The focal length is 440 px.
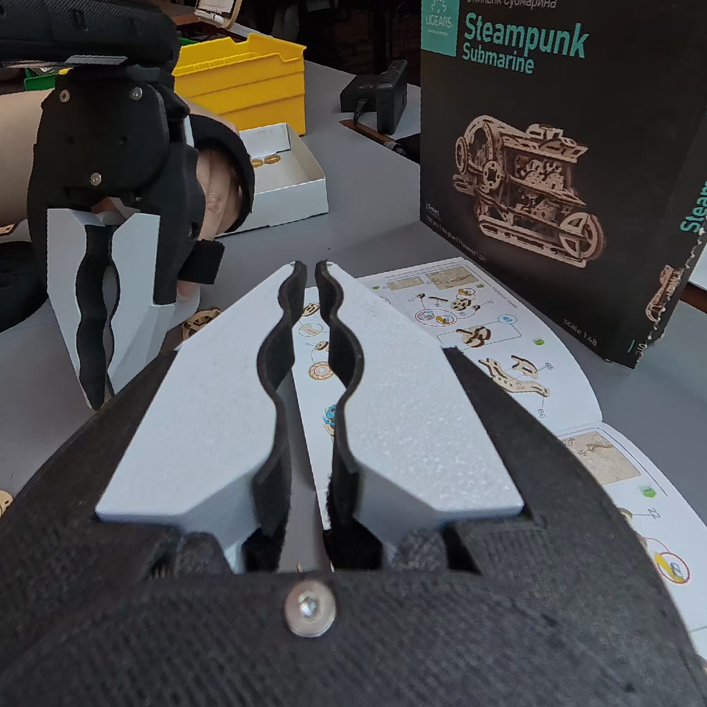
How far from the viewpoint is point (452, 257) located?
332 mm

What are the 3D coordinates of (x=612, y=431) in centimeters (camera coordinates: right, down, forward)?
(11.8, 3.4, 21.9)

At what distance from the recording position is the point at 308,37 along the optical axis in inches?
144.65

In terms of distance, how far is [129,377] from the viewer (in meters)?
0.205

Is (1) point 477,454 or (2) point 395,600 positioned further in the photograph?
(1) point 477,454

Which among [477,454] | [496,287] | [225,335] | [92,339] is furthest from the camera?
[496,287]

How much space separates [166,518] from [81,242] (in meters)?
0.182

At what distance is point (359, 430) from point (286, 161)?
0.480 m

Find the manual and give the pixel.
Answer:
(502, 374)

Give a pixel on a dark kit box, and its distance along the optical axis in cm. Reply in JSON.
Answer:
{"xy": [586, 131], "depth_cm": 20.1}

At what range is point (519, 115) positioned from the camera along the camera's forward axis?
23.0cm

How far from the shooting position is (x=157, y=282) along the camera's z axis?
0.189 m

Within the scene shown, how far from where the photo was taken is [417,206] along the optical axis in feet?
1.283

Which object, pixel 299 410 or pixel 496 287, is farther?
pixel 496 287

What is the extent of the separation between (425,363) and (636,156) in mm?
163

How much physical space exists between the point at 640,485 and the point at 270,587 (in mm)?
191

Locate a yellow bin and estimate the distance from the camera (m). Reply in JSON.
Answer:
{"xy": [247, 86], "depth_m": 0.469}

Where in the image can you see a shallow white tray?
(293, 176)

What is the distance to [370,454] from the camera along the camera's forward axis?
0.247ft

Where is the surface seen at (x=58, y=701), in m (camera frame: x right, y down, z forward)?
(-0.030, 0.034, 0.045)

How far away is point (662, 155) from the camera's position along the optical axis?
0.585 feet
